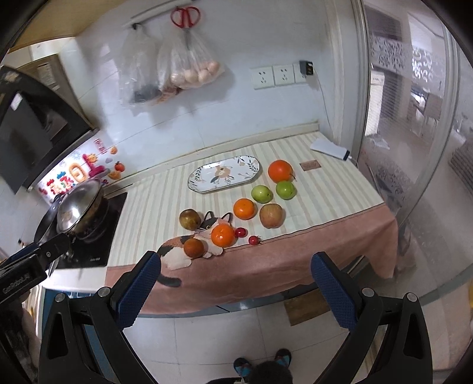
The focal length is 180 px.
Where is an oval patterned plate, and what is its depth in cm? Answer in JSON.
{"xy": [229, 172], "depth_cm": 70.2}
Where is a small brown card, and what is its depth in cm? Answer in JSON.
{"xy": [312, 164], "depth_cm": 64.0}
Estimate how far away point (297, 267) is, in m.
0.443
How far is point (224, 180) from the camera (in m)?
0.678
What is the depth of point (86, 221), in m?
0.551
